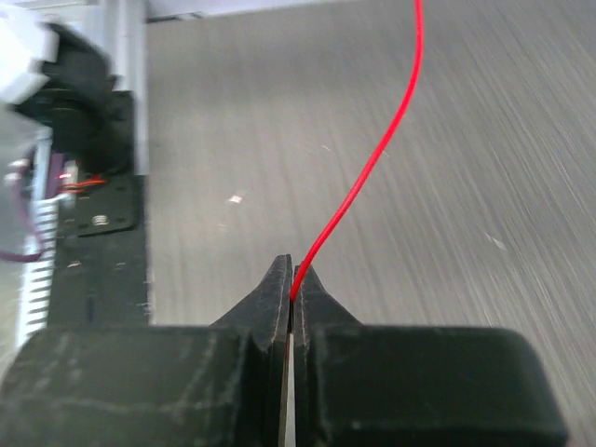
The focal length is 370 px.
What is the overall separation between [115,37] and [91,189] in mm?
255

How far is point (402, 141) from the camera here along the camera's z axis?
0.451m

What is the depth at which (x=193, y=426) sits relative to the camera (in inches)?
1.16

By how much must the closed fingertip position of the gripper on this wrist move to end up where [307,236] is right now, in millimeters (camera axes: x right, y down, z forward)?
(12, -4, 249)

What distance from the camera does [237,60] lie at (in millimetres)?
505

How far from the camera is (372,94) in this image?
482mm

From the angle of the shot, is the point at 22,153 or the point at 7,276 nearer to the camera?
the point at 7,276

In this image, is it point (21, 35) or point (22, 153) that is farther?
point (22, 153)

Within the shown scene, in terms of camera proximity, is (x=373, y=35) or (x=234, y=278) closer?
(x=234, y=278)

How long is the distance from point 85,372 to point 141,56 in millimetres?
574

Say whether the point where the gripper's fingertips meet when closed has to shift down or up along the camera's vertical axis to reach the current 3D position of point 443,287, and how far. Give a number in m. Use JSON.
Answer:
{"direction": "down", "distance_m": 0.048}

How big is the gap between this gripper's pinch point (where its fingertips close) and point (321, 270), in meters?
0.237

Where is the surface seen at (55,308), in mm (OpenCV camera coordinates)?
(-244, 86, 361)

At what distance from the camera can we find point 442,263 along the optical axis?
38.7 centimetres

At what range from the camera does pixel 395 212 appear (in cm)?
41.1

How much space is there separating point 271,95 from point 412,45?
0.726ft

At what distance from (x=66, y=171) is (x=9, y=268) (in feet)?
0.397

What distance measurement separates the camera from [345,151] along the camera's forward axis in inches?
17.49

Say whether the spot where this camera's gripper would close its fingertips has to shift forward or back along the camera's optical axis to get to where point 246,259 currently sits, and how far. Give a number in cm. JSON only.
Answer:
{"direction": "forward", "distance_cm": 23.8}

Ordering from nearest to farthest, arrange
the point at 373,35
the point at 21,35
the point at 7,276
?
the point at 21,35 < the point at 7,276 < the point at 373,35

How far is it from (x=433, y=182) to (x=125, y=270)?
1.169ft

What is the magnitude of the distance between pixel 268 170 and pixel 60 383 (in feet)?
1.339

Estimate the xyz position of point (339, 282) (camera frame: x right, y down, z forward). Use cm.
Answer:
(4.1, 6.1, 37.7)

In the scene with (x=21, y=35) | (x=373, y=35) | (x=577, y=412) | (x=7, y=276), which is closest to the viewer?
(x=21, y=35)

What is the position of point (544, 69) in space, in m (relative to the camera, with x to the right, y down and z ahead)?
(0.342, -0.215, 0.504)

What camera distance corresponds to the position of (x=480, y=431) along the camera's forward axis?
29mm

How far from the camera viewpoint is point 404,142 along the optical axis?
451 mm
